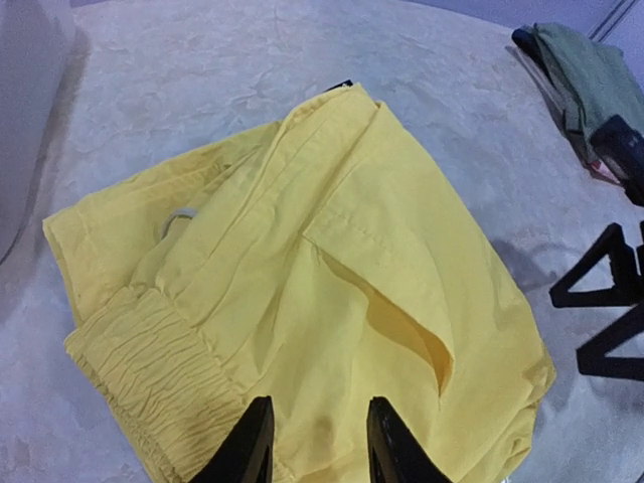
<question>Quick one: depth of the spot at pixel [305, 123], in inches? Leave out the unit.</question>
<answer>7.8</answer>
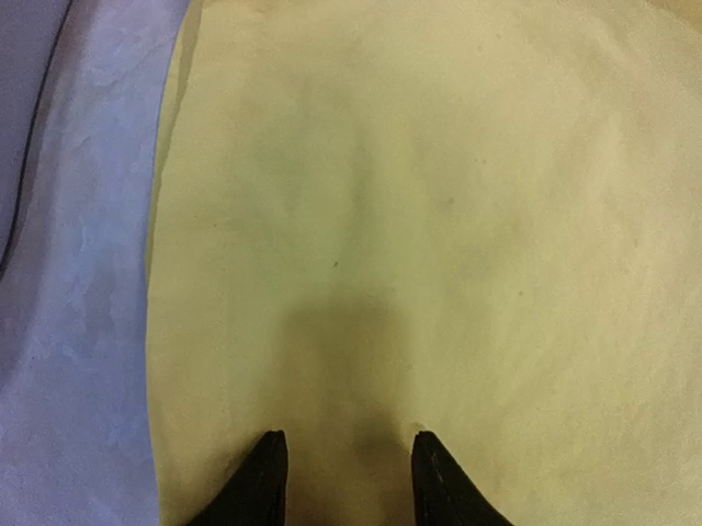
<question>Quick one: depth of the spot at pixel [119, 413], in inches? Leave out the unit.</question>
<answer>4.4</answer>
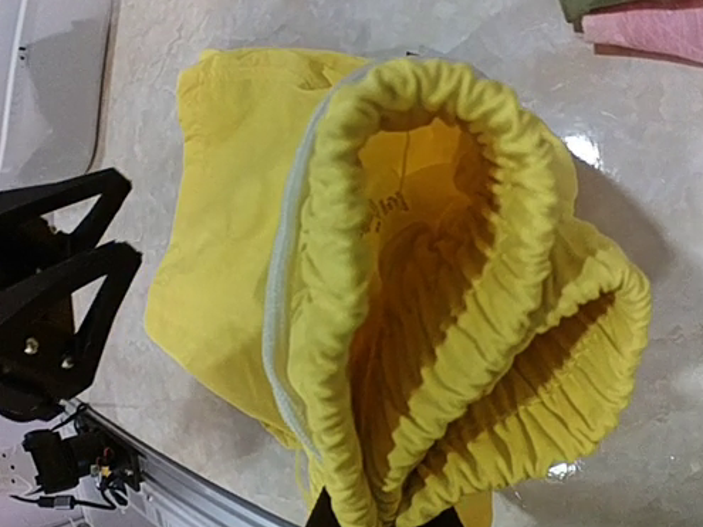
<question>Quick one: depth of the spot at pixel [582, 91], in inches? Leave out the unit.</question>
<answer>9.7</answer>
